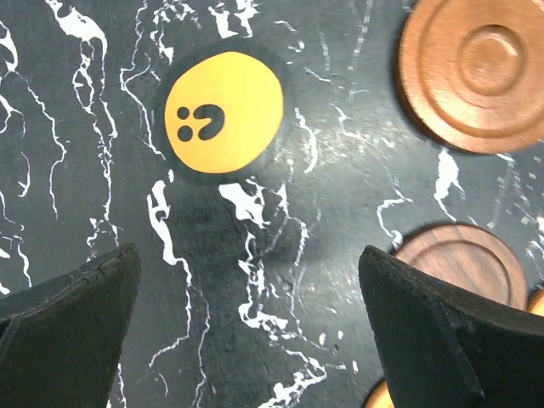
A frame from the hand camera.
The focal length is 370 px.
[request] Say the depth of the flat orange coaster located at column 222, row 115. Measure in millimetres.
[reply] Close to 220 mm.
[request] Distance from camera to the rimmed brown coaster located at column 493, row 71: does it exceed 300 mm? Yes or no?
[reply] No
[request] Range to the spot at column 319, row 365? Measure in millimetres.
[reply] The spot at column 319, row 365 sits about 234 mm away.
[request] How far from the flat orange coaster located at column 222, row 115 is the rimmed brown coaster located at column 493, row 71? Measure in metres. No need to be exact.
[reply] It comes to 0.16 m.
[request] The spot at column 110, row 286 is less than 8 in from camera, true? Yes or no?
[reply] Yes
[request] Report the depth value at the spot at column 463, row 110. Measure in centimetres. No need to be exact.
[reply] The depth is 22 cm.
